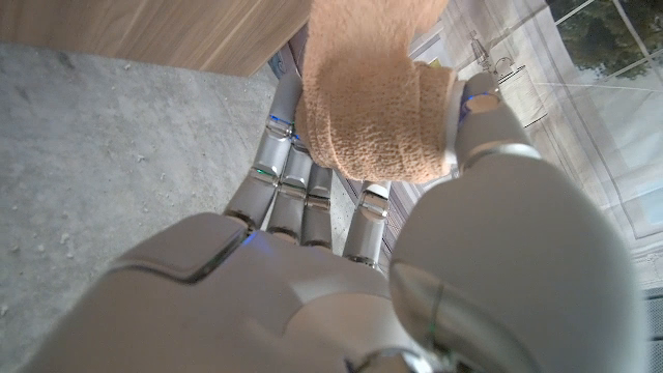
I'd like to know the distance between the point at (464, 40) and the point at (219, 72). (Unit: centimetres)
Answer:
Around 58.7 centimetres.
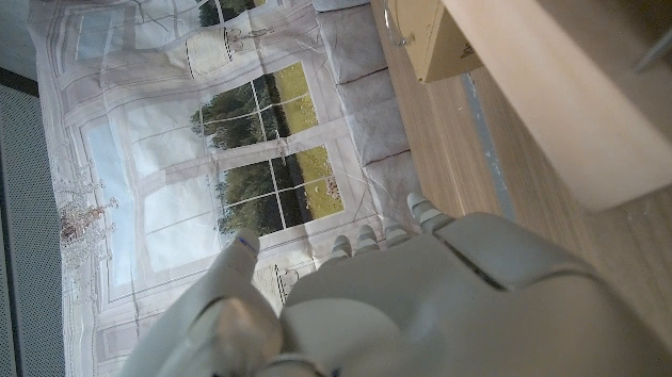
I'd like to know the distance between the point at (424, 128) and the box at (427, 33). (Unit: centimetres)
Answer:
Around 25.5 centimetres.
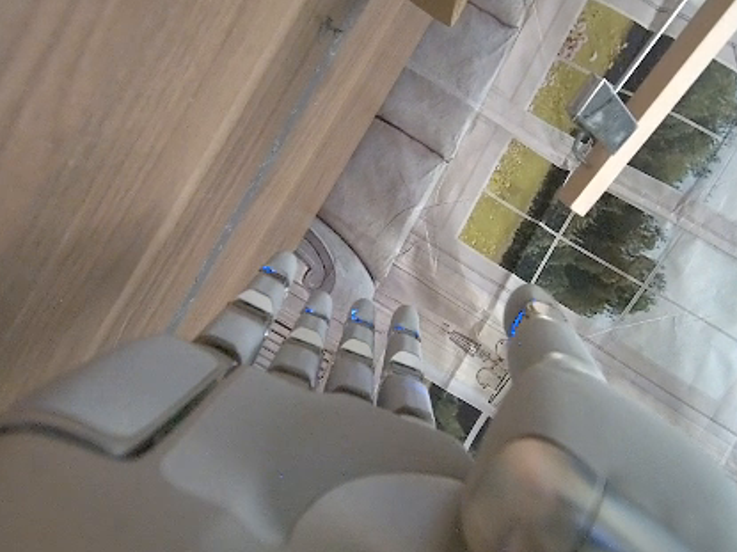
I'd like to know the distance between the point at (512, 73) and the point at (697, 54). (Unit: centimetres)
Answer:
Around 29.5 centimetres.
